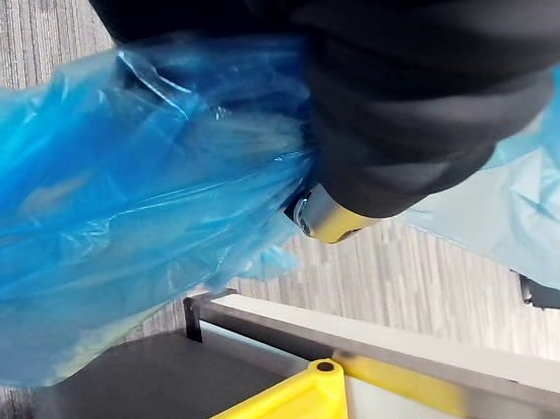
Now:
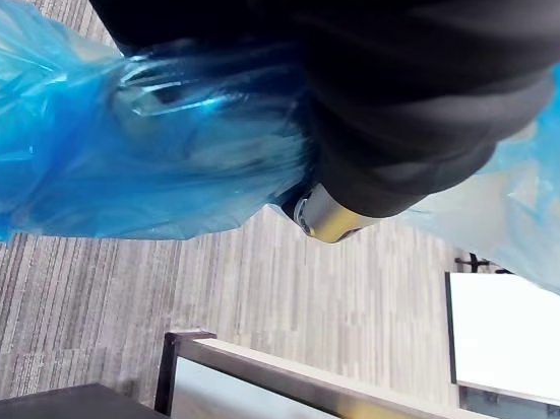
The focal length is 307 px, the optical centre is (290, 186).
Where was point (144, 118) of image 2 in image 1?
moved
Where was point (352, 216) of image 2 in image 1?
on the gripper
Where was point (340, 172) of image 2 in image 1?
on the gripper
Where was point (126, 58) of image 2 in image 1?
moved
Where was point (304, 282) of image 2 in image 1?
hidden
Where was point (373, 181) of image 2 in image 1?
on the gripper
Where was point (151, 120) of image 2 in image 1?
moved
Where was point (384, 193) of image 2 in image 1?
on the gripper
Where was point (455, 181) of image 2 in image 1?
on the gripper
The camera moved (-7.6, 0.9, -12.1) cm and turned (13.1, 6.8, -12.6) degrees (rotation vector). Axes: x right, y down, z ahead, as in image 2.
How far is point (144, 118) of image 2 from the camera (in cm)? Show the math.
In image 1: it moved, so can't triangulate
Depth by eye ~ 9.3 cm
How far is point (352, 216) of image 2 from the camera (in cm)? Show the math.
In image 1: it moves with the camera, so can't triangulate
Depth by eye ~ 9.7 cm
